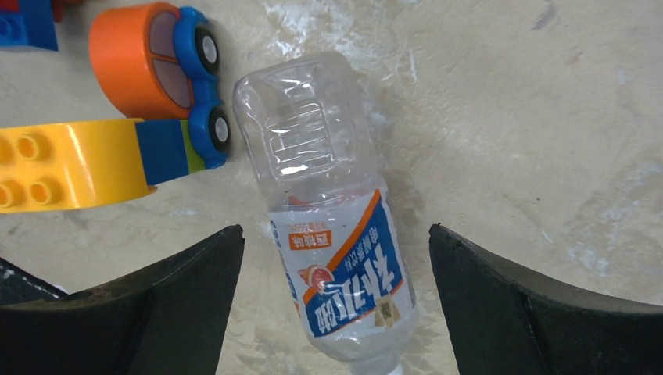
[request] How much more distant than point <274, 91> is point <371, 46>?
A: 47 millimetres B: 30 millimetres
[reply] A
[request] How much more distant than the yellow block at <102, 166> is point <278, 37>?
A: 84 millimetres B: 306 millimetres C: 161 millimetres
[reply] A
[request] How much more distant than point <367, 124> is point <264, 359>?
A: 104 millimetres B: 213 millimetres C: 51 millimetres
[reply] C
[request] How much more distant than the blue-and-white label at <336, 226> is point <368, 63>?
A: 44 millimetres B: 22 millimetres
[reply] A
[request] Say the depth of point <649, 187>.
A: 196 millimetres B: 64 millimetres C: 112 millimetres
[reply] A
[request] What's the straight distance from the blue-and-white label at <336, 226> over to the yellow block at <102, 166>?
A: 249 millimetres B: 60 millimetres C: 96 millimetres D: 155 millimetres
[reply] C
